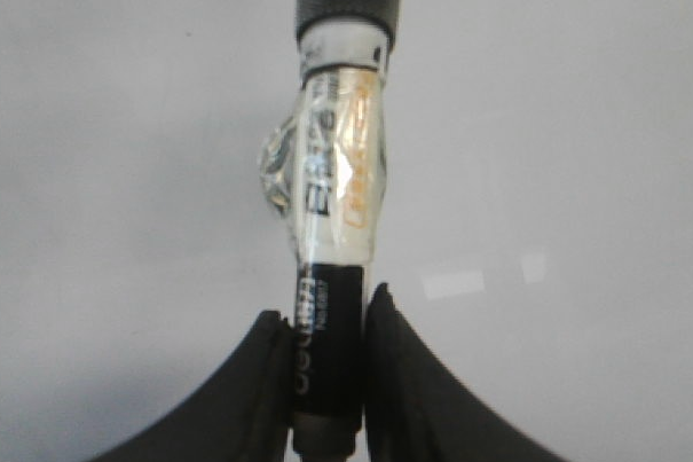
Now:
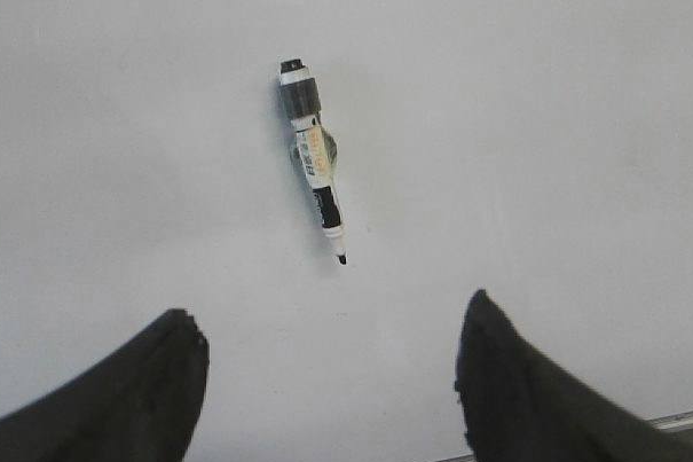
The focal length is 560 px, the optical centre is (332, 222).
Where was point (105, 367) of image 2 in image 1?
on the gripper
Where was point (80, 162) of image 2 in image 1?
out of view
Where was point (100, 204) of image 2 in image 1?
out of view
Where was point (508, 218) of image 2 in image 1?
[553, 264]
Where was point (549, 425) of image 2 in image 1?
on the gripper
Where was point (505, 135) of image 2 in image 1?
[565, 148]
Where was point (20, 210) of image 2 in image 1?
out of view
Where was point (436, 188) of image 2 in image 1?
[455, 223]
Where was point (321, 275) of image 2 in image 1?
hidden
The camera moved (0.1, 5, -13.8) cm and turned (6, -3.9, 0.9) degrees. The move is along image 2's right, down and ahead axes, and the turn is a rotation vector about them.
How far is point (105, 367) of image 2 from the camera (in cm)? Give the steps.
In image 1: it moves with the camera, so can't triangulate
Estimated depth: about 9.1 cm
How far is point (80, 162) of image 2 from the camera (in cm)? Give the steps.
In image 1: out of view, so can't triangulate
Estimated depth: about 36.4 cm
